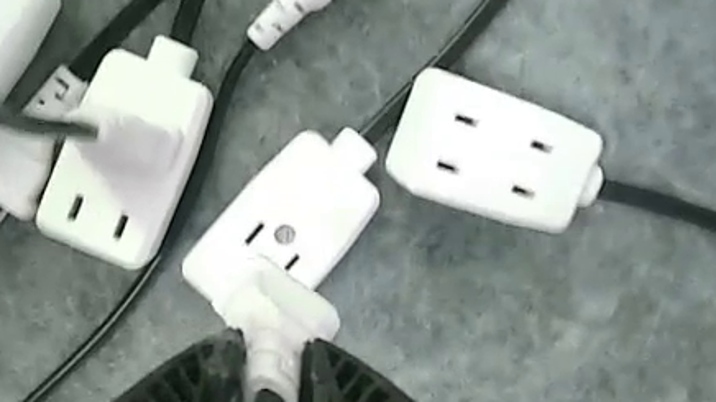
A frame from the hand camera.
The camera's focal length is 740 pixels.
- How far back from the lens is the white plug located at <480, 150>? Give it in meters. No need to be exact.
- 0.18 meters.
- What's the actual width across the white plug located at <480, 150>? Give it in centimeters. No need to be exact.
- 3 centimeters.
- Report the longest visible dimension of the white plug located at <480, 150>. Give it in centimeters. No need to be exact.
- 6 centimeters.
